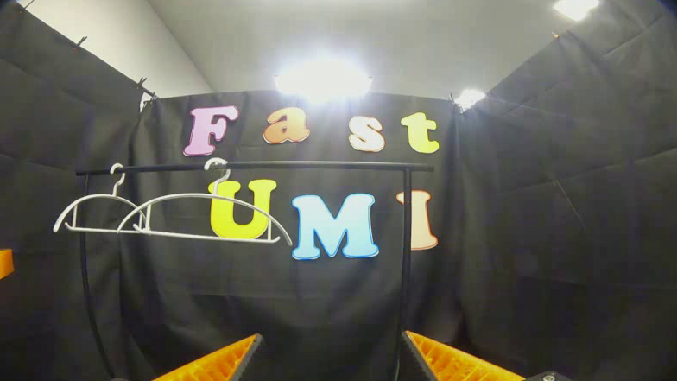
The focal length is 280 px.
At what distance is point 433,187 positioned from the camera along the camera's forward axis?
126.0 cm

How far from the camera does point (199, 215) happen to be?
3.617 feet

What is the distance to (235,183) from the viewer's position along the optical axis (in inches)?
46.24

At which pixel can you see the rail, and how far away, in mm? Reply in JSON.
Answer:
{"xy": [254, 165], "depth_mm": 561}

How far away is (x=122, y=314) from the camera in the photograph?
0.839 meters

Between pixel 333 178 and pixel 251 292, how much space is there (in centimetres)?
65.0

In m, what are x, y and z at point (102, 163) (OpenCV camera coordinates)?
(-1.151, -0.183, 0.992)

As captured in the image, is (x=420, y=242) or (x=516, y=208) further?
(x=420, y=242)

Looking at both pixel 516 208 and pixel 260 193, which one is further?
pixel 260 193

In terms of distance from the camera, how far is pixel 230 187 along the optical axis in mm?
1164

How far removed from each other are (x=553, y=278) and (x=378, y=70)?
273.4 cm

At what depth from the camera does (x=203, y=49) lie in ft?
7.356

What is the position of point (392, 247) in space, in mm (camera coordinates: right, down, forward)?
(229, 270, 1129)

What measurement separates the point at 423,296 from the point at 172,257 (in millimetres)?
1102

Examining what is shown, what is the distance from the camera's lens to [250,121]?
52.50 inches

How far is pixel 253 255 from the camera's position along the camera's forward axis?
1.044m

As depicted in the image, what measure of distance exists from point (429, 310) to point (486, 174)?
2.383 feet
